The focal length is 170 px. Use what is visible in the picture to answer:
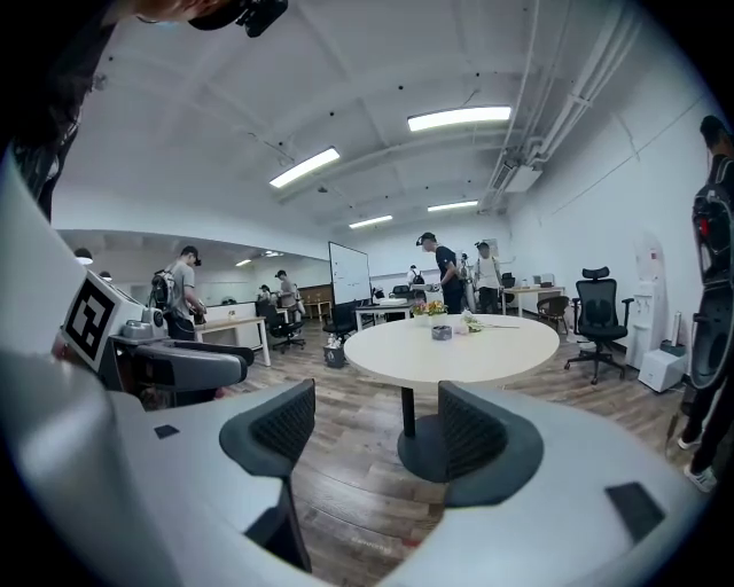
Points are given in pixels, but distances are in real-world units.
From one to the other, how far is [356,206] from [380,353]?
199.10 inches

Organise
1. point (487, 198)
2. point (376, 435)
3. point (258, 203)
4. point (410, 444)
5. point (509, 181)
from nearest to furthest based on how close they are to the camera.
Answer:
1. point (410, 444)
2. point (376, 435)
3. point (509, 181)
4. point (258, 203)
5. point (487, 198)

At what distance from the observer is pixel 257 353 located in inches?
118.61

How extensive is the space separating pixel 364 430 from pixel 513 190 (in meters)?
5.071

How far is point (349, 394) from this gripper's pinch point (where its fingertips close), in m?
1.796

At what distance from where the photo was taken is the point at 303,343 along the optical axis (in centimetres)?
344.0

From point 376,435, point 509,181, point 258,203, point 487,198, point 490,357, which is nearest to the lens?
point 490,357

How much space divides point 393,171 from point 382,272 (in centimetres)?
326.3

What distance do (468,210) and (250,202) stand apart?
6032mm

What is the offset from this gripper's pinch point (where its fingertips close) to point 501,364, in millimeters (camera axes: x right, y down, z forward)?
(379, 137, 305)

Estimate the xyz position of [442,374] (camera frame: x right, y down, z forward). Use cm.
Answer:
(19.0, 20.6, 42.7)

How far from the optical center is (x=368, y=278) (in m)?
3.484

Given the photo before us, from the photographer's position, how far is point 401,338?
83.2cm

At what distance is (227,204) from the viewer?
2.679 m

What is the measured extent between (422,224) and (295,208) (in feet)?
13.239

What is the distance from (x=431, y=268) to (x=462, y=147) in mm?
3585

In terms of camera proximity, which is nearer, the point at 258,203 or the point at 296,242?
the point at 258,203

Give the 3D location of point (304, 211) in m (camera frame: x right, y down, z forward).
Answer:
(-1.969, -2.550, 4.671)

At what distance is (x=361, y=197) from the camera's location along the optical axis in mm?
4377

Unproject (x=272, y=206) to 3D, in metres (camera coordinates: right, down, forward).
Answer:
(-2.445, -2.250, 3.703)

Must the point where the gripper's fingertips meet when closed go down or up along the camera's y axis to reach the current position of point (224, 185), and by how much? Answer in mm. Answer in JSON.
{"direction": "up", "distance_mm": 2327}

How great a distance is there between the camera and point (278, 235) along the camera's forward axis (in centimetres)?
391.8

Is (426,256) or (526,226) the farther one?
(426,256)

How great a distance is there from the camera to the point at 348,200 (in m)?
4.279

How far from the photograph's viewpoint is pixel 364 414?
1311 mm

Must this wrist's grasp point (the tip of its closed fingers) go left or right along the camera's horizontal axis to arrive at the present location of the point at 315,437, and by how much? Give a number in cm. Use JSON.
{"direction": "left", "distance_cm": 39.7}

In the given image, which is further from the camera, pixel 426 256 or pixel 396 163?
pixel 426 256
